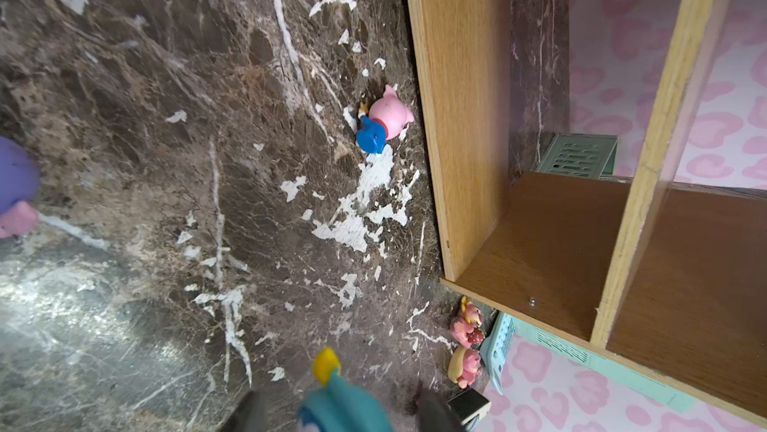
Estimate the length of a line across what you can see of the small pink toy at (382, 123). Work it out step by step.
True span ≈ 2.7 cm
Edge pixels: (369, 110), (395, 136)
Span in pixels = √((395 - 369)² + (136 - 110)²) = 37 px
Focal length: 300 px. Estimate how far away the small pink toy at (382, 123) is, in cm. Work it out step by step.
Distance = focal length · true span / span in pixels = 300 · 2.7 / 37 = 21.9 cm
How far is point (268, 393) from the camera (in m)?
0.250
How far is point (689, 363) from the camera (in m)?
0.247
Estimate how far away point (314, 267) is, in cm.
24.8
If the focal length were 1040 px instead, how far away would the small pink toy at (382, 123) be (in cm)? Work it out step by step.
Distance = focal length · true span / span in pixels = 1040 · 2.7 / 37 = 75.9 cm
